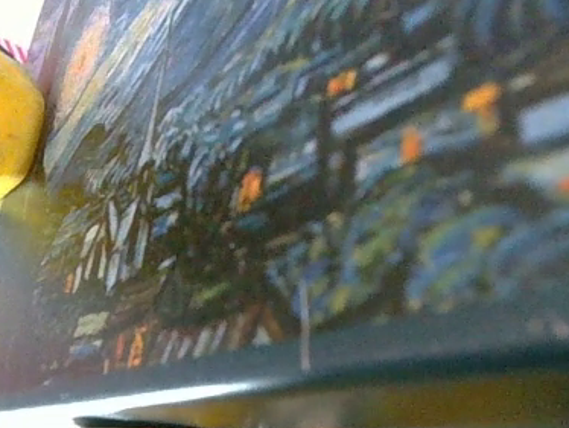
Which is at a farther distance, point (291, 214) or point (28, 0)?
point (28, 0)

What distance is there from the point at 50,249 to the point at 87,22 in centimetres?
5.1

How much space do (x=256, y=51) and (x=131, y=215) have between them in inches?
0.91

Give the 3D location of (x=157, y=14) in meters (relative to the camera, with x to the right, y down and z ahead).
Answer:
(-0.017, -0.027, 0.084)

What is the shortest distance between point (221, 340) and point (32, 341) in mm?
43

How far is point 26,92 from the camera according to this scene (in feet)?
0.37

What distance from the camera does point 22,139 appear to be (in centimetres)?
11.1

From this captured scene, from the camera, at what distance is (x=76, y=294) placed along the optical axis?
2.77 inches

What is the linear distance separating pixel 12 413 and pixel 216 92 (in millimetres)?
49

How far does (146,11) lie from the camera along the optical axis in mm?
88

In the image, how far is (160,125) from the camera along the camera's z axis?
0.07 meters

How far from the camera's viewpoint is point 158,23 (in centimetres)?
8.2

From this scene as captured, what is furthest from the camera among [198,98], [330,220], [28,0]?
[28,0]

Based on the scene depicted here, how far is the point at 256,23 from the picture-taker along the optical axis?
5.9 centimetres

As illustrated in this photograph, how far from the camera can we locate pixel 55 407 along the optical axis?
0.211 ft

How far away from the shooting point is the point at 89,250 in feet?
0.24

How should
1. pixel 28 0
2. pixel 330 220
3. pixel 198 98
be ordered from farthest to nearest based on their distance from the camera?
pixel 28 0
pixel 198 98
pixel 330 220

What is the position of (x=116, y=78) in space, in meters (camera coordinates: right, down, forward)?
(-0.024, -0.020, 0.088)

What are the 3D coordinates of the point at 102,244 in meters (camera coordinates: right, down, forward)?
(-0.021, 0.004, 0.070)

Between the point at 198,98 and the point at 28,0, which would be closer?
the point at 198,98

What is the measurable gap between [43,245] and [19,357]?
0.68 inches

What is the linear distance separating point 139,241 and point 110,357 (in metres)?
0.01

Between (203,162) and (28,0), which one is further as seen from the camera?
(28,0)
